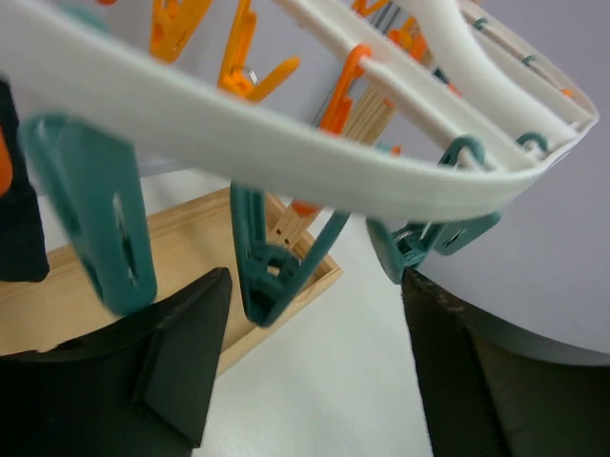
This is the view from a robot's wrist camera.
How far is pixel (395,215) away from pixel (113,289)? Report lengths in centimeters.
That's roughly 7.5 centimeters.
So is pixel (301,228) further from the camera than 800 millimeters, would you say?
no
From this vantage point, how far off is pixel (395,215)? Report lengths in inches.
Its depth is about 3.2 inches.
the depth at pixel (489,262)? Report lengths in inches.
29.2 inches from the camera.
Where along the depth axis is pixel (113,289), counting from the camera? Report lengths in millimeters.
Close to 98 millimeters.
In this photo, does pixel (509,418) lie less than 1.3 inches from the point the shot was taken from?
no
